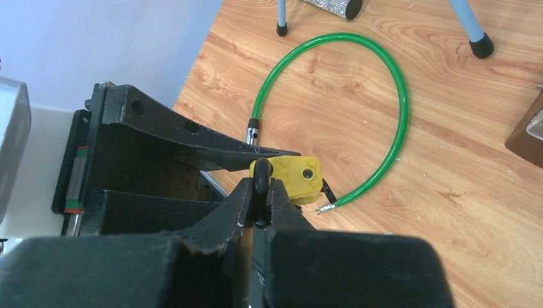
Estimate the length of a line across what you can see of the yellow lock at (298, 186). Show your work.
Real size: about 3.2 cm
Opposite edges: (293, 155), (301, 204)
Size in pixels = sqrt((301 - 293)^2 + (204 - 155)^2) = 50 px
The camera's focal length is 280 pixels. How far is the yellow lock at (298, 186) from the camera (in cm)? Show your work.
Depth = focal length * real size / size in pixels = 280 * 3.2 / 50 = 17.9 cm
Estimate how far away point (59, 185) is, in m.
0.117
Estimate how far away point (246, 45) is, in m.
0.572
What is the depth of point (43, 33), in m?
0.501
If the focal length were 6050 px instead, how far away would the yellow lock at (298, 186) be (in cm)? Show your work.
Depth = focal length * real size / size in pixels = 6050 * 3.2 / 50 = 387.2 cm
